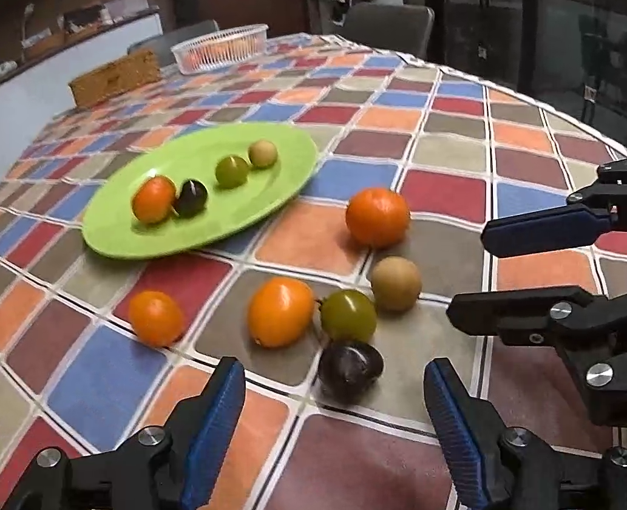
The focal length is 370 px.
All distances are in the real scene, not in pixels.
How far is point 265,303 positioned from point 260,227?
10.2cm

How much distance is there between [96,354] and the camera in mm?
198

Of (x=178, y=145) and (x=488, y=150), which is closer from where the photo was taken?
(x=488, y=150)

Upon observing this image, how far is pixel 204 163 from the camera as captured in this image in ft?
1.175

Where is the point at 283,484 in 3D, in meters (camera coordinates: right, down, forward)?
(-0.014, 0.094, 0.133)

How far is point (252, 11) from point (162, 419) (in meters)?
2.559

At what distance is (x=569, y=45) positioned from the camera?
38.63 inches

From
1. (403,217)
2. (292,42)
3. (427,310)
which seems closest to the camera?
(427,310)

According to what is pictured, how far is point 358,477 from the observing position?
0.131 m

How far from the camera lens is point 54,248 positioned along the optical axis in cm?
30.1

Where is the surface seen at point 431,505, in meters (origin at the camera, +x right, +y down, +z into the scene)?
(0.045, 0.098, 0.117)

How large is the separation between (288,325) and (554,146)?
343 mm

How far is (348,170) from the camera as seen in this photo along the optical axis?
1.041 ft

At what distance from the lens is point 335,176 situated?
312 millimetres

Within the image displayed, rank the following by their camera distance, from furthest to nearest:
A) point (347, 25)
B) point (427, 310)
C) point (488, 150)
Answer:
point (347, 25), point (488, 150), point (427, 310)

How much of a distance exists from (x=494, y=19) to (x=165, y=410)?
1846 mm

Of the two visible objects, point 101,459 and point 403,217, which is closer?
point 101,459

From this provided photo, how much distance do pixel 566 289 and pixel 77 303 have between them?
0.951 feet

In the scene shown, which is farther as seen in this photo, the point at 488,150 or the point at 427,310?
the point at 488,150

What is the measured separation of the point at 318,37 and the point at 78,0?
1653 mm

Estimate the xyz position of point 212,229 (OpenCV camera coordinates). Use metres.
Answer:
(-0.070, -0.018, 0.251)

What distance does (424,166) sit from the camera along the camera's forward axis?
1.021ft

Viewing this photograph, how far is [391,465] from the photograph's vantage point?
0.133 meters
